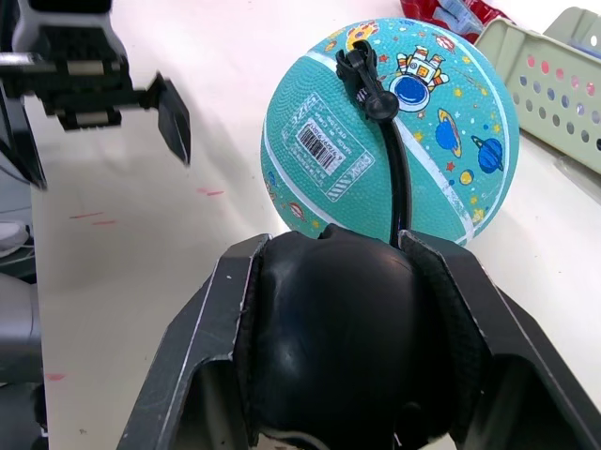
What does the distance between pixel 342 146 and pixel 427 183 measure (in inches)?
2.05

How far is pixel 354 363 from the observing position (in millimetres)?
63

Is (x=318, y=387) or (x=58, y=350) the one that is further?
(x=58, y=350)

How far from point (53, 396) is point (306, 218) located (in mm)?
172

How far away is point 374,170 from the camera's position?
203 millimetres

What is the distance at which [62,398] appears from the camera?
194 mm

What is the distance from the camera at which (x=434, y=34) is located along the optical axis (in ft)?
0.716

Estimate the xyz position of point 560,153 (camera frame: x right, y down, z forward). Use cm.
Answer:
(33.3, -8.7, 46.1)

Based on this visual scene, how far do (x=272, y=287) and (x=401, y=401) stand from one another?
0.101 feet

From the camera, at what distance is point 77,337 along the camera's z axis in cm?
21.5

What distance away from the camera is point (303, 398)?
0.062m

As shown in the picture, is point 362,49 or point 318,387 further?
point 362,49

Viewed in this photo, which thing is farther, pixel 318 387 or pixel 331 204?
pixel 331 204

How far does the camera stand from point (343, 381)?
0.063 metres

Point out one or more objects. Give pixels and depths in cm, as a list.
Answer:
- small black fitting [365,84]: 17.7 cm

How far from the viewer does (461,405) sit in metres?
0.064

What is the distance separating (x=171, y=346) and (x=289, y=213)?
0.190 m

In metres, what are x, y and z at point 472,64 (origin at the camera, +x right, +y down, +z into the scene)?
(0.103, -0.093, 0.215)
